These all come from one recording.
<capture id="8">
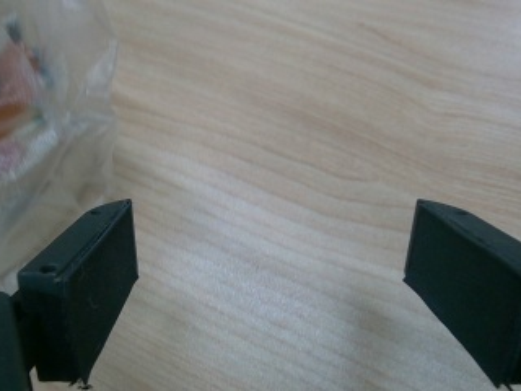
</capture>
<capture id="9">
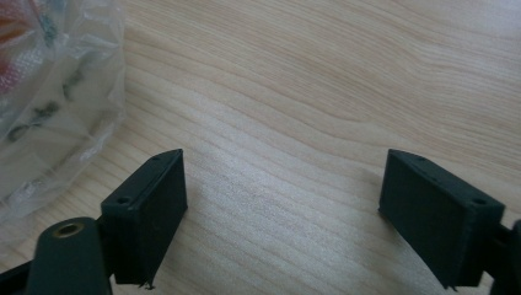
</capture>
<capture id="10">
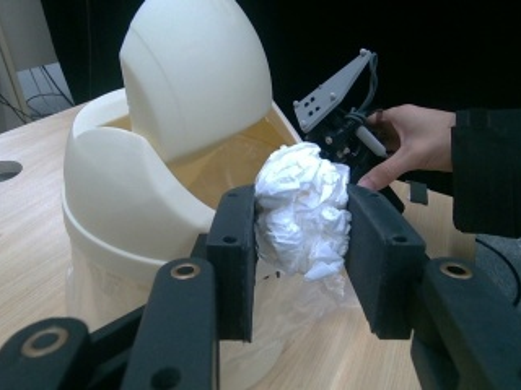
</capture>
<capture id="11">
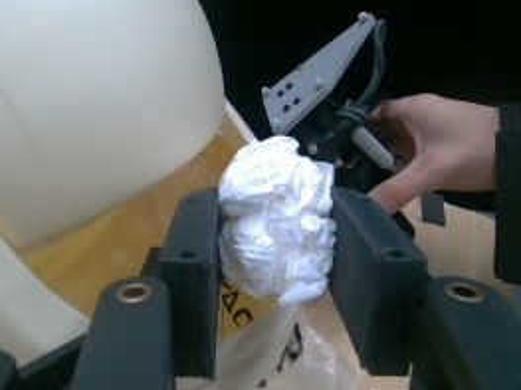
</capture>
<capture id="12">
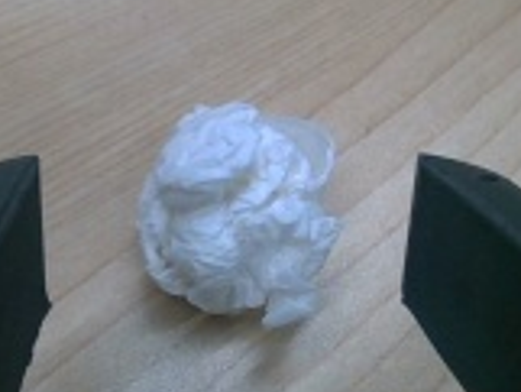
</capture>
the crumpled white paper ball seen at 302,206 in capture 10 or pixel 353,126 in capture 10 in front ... The crumpled white paper ball seen at 302,206 in capture 10.
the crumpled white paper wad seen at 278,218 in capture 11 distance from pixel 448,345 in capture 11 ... 45 millimeters.
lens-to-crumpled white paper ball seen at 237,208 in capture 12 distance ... 122 millimeters.
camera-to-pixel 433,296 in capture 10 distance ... 64 millimeters.
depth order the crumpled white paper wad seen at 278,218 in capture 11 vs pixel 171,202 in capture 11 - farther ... Pixel 171,202 in capture 11.
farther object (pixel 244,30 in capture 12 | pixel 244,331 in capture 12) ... Pixel 244,30 in capture 12.
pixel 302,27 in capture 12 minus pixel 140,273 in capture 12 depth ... 39 millimeters.
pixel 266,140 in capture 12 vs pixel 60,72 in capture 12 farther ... Pixel 60,72 in capture 12.
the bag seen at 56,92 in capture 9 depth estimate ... 87 millimeters.
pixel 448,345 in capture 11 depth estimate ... 62 millimeters.
